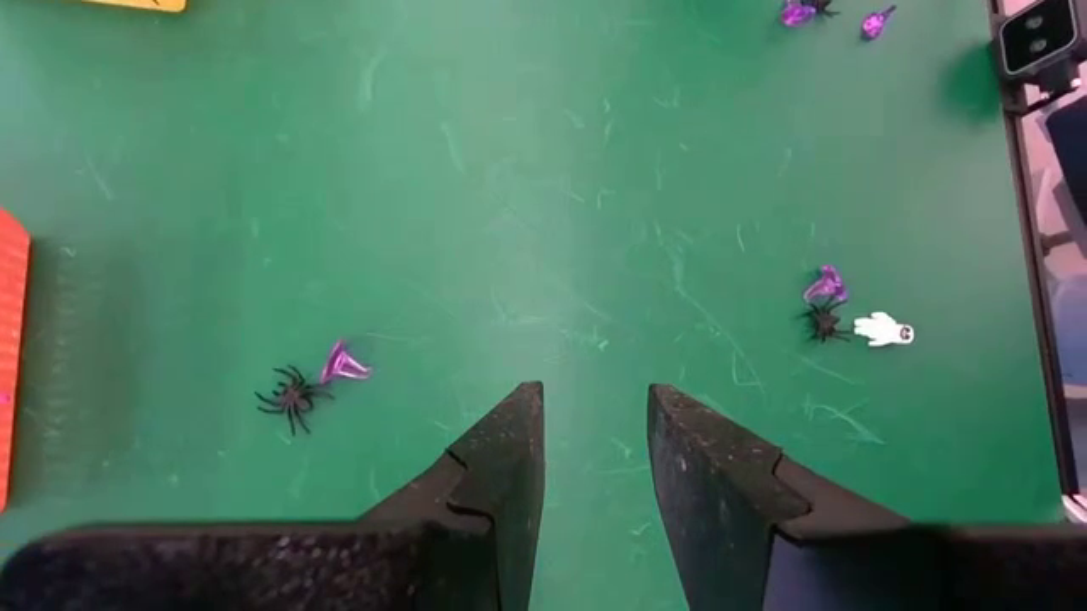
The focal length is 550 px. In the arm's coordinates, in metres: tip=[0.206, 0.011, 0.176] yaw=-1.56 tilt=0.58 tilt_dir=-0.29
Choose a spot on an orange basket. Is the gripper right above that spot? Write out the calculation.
Orange basket: pixel (12, 235)
Where the gripper would land: (502, 418)
Gap right in the image ≈ -0.219 m
Gap up in the image ≈ 0.077 m
Image right, in the arm's axes = (cos(yaw), sin(yaw)) = (cos(-1.56), sin(-1.56)) = (0.011, -1.000)
Image up, in the arm's axes = (-sin(yaw), cos(yaw)) = (1.000, 0.011)
Move = gap right × image right + gap up × image up = -0.219 × (0.011, -1.000) + 0.077 × (1.000, 0.011) = (0.075, 0.220) m
New position = tip + move = (0.206, 0.011) + (0.075, 0.220) = (0.281, 0.231) m
Length of the move = √(0.075² + 0.220²) = 0.232 m
Lined up (within 0.02 m)? 0.232 ≥ 0.02, so no
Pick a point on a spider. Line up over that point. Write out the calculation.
Spider: pixel (296, 392)
Where the gripper would land: (502, 418)
Gap right in the image ≈ -0.101 m
Gap up in the image ≈ 0.011 m
Image right, in the arm's axes = (cos(yaw), sin(yaw)) = (cos(-1.56), sin(-1.56)) = (0.011, -1.000)
Image up, in the arm's axes = (-sin(yaw), cos(yaw)) = (1.000, 0.011)
Move = gap right × image right + gap up × image up = -0.101 × (0.011, -1.000) + 0.011 × (1.000, 0.011) = (0.010, 0.101) m
New position = tip + move = (0.206, 0.011) + (0.010, 0.101) = (0.216, 0.112) m
Length of the move = √(0.010² + 0.101²) = 0.101 m
Lined up to begin with (within 0.02 m)? 0.101 ≥ 0.02, so no
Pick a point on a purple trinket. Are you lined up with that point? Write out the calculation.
Purple trinket: pixel (870, 34)
Where the gripper would land: (502, 418)
Gap right in the image ≈ 0.251 m
Gap up in the image ≈ 0.261 m
Image right, in the arm's axes = (cos(yaw), sin(yaw)) = (cos(-1.56), sin(-1.56)) = (0.011, -1.000)
Image up, in the arm's axes = (-sin(yaw), cos(yaw)) = (1.000, 0.011)
Move = gap right × image right + gap up × image up = 0.251 × (0.011, -1.000) + 0.261 × (1.000, 0.011) = (0.264, -0.248) m
New position = tip + move = (0.206, 0.011) + (0.264, -0.248) = (0.470, -0.237) m
Length of the move = √(0.264² + (-0.248)²) = 0.362 m
Lined up (within 0.02 m)? 0.362 ≥ 0.02, so no
